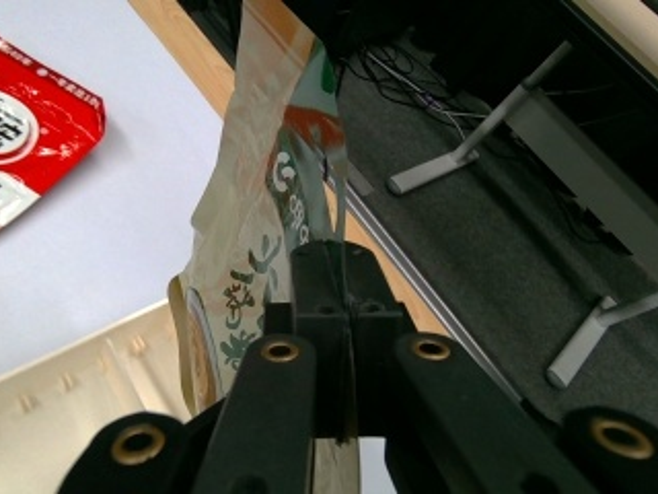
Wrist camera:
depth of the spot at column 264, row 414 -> Estimated at 2.2 inches.
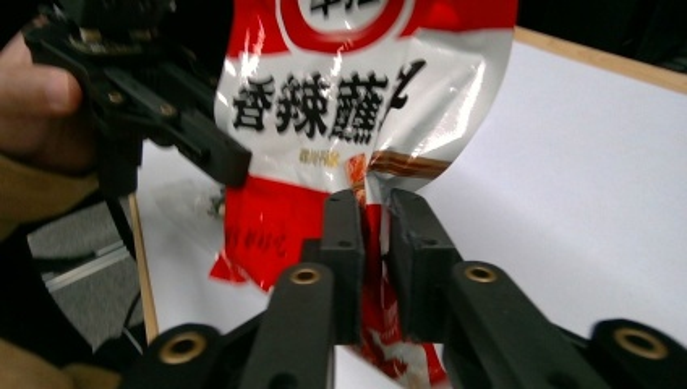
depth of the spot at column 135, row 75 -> Estimated at 7.7 inches.
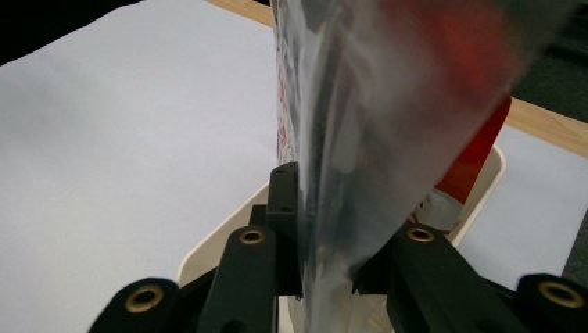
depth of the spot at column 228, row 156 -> Estimated at 13.9 inches.
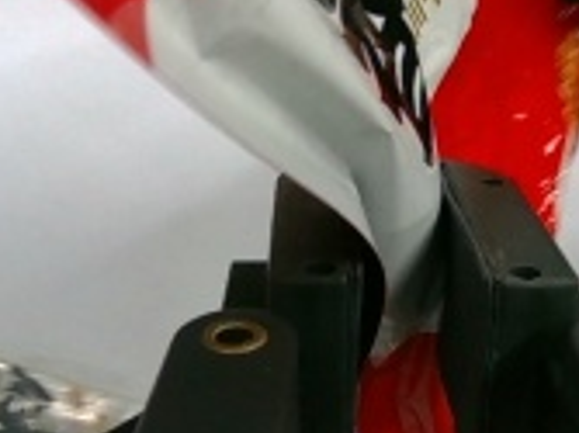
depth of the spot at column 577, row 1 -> Estimated at 6.4 inches.
